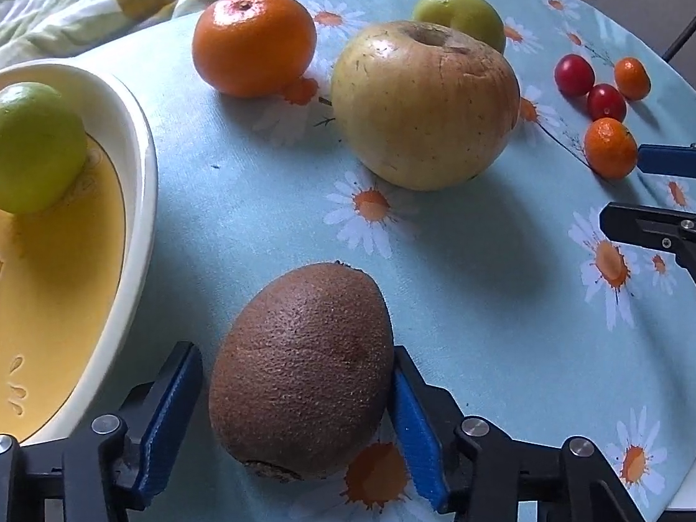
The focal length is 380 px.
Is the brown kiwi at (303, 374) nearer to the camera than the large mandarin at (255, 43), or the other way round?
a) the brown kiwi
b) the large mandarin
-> a) the brown kiwi
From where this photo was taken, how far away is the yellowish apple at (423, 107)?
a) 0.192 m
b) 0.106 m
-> b) 0.106 m
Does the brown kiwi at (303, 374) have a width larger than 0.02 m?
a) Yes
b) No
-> a) Yes
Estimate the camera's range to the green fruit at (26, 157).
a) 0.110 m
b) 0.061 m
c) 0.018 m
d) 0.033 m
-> a) 0.110 m
